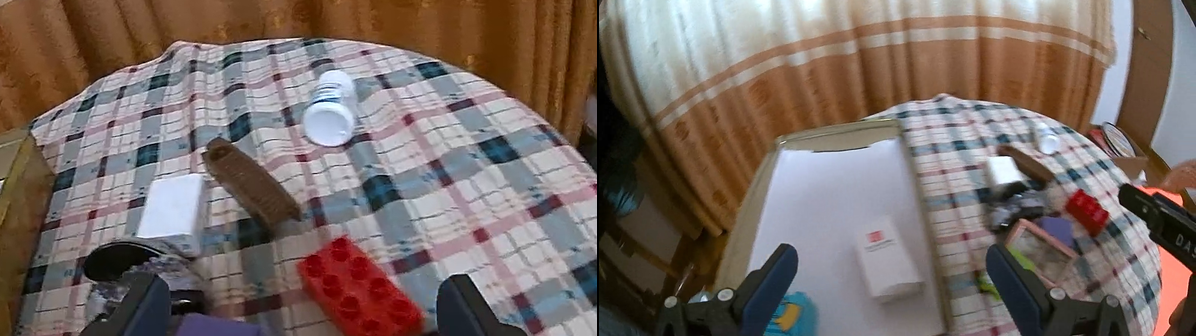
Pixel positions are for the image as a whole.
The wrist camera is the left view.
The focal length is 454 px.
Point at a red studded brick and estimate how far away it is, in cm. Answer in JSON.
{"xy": [363, 306], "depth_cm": 19.5}
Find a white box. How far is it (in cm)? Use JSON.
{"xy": [172, 206], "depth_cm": 27.0}
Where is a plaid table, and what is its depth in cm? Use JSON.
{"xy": [481, 169], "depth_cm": 25.5}
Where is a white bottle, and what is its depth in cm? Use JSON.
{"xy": [331, 110], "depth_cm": 29.6}
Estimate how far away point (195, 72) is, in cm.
41.5
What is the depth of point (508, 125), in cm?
28.0
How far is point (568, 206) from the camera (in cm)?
21.8
